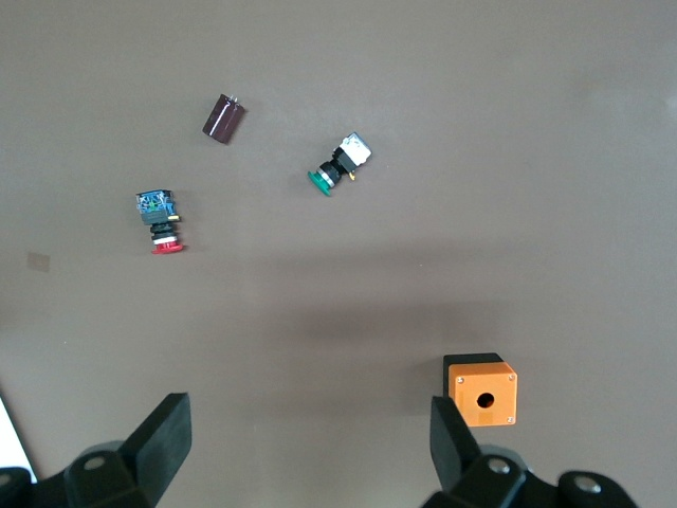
the dark purple cylinder, width
Report lengths in centimetres.
3.4 centimetres wide.

What's the z-distance of the green-capped button from the camera? Report lengths in centimetres.
49.6 centimetres, roughly.

What's the orange box's width? Report lengths in centimetres.
Probably around 8.5 centimetres.

Give an estimate of the overall length of the dark purple cylinder. Report lengths in centimetres.
I'd guess 5.3 centimetres.

